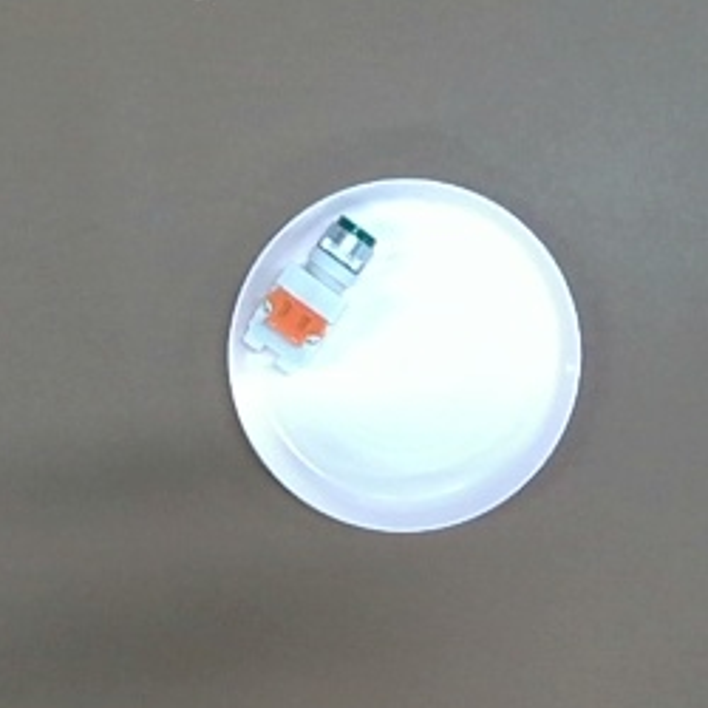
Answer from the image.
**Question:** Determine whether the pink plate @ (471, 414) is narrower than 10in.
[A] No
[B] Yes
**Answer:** B

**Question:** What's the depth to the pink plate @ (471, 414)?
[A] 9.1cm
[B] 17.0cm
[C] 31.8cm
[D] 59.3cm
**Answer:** D

